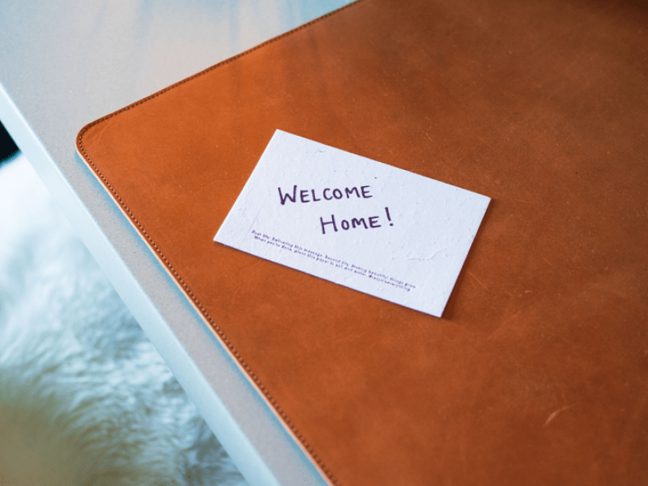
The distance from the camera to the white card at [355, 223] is 23.2 centimeters.
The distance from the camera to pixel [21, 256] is 31.1 centimeters.
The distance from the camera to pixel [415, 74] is 26.7 centimeters.
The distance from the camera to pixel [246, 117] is 25.0 centimeters.
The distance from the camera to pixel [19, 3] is 28.2 centimeters.
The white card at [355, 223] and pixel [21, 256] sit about 19.7 centimeters from each other.
